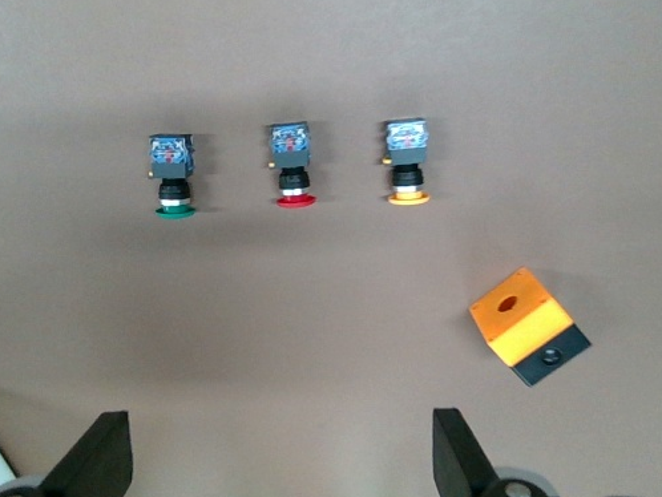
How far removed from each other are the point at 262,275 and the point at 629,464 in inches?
19.01

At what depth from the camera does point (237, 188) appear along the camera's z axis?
0.502 metres

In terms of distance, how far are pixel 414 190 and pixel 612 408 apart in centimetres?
35.2

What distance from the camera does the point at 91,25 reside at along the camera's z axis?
448mm

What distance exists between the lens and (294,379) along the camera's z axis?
1.897 ft

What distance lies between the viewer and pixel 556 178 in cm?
49.6

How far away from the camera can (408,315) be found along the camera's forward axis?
55.0cm

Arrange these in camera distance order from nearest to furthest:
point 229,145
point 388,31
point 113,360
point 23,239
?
point 388,31 → point 229,145 → point 23,239 → point 113,360

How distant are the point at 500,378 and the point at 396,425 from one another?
129mm

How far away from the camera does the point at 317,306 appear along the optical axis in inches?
21.52

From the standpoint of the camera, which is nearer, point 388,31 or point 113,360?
point 388,31

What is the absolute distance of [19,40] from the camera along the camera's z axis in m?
0.453

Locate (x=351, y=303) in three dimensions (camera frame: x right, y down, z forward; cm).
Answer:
(2.1, 5.8, 54.5)

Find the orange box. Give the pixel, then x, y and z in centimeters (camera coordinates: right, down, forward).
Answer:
(528, 326), at (17.8, 7.0, 47.1)

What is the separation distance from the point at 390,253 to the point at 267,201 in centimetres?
13.4

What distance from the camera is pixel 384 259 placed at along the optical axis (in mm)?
527

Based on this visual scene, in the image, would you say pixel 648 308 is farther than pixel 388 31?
Yes

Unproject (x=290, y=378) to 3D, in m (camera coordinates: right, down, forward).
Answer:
(-0.045, 0.144, 0.578)
